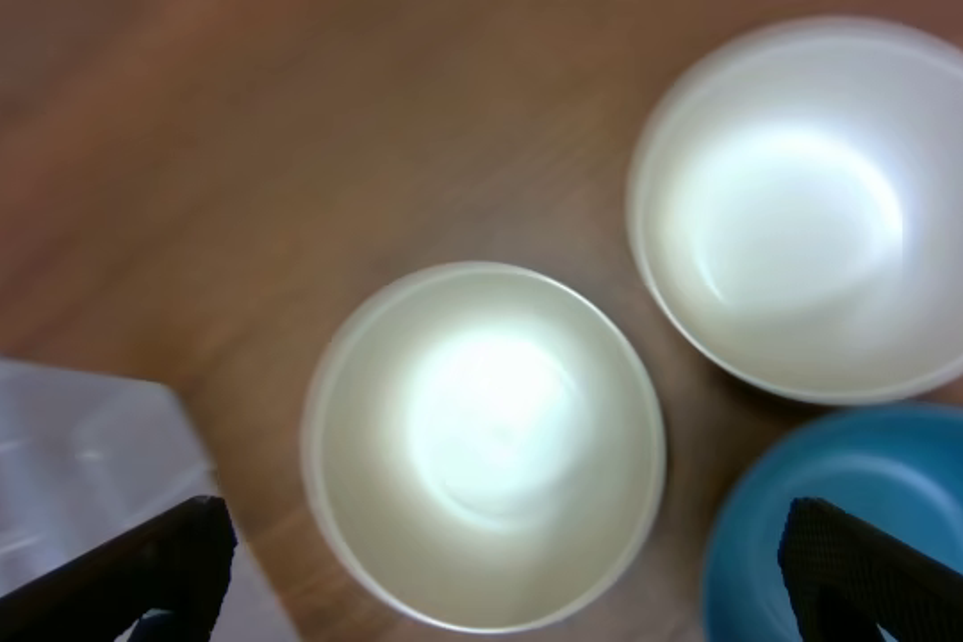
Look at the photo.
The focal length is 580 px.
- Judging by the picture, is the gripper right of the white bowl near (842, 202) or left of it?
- Left.
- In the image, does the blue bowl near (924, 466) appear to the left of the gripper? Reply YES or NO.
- NO.
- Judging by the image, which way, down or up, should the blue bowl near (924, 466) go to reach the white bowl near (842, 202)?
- Up.
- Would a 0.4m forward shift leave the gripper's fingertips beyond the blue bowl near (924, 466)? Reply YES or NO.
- YES.
